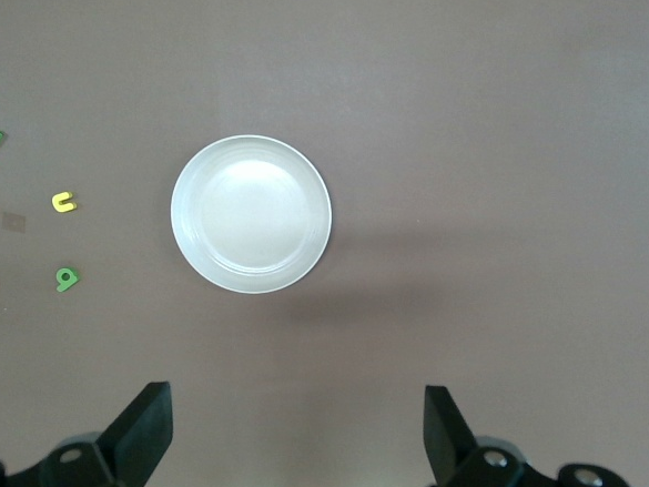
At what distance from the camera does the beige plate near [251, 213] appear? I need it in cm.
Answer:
Roughly 55.3 centimeters from the viewpoint.
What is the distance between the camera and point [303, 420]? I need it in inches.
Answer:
24.2 inches from the camera.
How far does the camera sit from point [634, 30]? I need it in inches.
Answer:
Point [634, 30] sits about 20.1 inches away.
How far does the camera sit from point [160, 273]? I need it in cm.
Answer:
That's 57.3 centimeters.
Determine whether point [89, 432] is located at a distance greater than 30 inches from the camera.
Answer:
No.
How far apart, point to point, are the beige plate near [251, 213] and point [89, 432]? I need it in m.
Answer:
Straight line: 0.401 meters.
